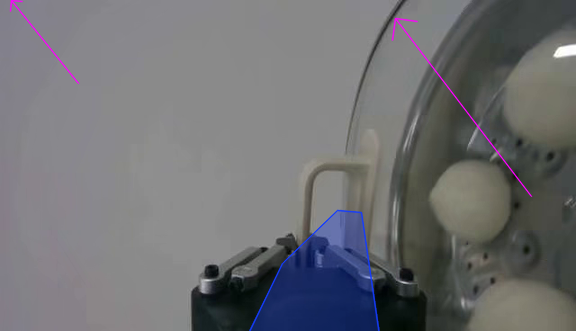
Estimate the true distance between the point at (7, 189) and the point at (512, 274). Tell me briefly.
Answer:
approx 69.3 cm
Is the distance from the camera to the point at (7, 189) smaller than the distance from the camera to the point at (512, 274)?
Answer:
Nope.
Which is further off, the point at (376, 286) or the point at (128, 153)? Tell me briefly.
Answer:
That would be the point at (128, 153).
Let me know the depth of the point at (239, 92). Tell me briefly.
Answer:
About 46.9 cm.
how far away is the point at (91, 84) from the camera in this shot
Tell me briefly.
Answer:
About 45.4 cm.
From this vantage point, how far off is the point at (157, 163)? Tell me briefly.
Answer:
About 48.5 cm.
